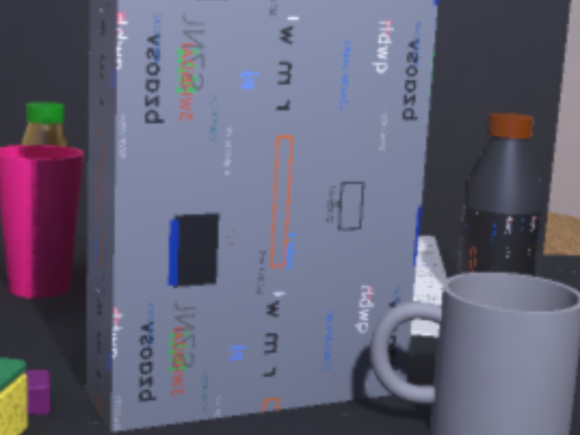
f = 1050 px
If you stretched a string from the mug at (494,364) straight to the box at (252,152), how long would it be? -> That's roughly 0.167 meters.
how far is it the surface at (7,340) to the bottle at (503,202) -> Best guess: 0.343 meters.
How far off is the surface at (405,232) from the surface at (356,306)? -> 0.051 meters
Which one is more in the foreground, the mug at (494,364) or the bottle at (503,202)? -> The mug, by the look of it.
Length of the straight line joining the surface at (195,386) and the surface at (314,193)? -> 0.124 meters or so.
